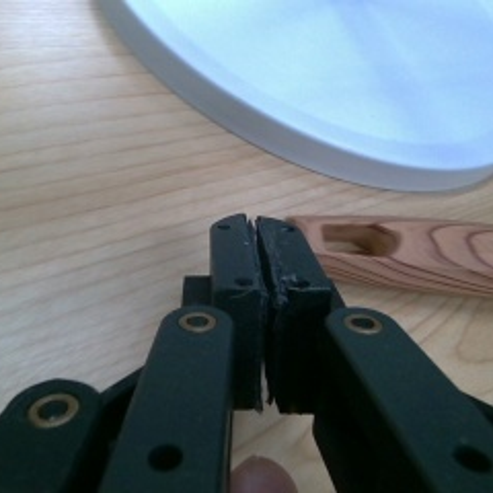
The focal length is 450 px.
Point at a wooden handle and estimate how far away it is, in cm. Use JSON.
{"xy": [469, 259], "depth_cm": 12.4}
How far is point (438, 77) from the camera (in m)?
0.177
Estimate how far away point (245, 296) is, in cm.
6.4
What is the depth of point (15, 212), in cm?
10.8
